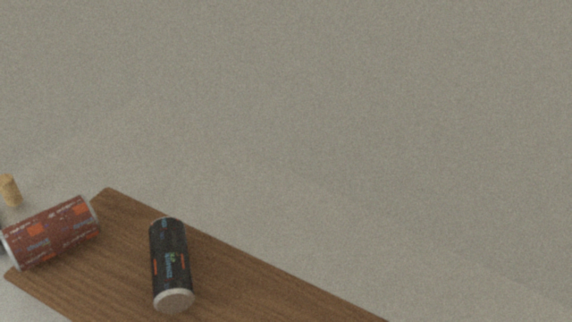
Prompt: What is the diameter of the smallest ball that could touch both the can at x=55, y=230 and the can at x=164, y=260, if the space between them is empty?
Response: Roughly 0.073 metres.

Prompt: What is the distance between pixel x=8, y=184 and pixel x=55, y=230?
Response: Roughly 0.148 metres.

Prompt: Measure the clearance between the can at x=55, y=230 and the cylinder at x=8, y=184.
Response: Roughly 0.089 metres.

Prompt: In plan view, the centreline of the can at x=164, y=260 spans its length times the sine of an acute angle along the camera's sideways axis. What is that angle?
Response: Roughly 15°.

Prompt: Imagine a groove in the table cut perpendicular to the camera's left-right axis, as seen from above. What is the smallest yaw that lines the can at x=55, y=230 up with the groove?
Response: Roughly 51°.

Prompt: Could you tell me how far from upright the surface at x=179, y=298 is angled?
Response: Roughly 1°.

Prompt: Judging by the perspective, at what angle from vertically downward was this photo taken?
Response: Roughly 48°.

